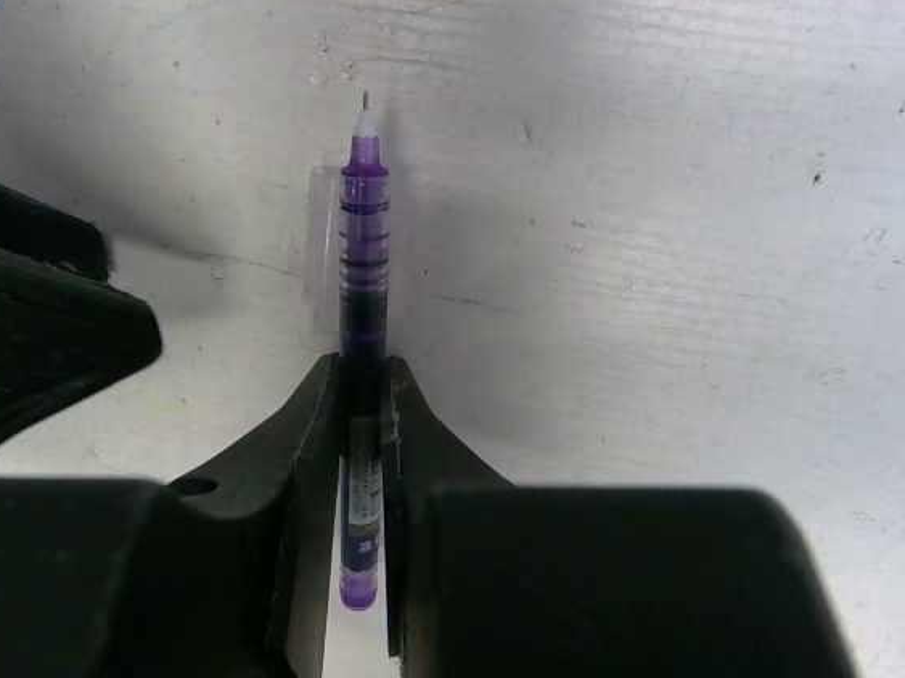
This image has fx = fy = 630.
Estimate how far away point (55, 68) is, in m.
0.139
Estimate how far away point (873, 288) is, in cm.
12.2
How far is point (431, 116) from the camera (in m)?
0.127
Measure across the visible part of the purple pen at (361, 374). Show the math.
Real span ≈ 12.1 cm
Edges: (358, 609), (366, 92)
Span in pixels = √((366 − 358)² + (609 − 92)²) = 517 px
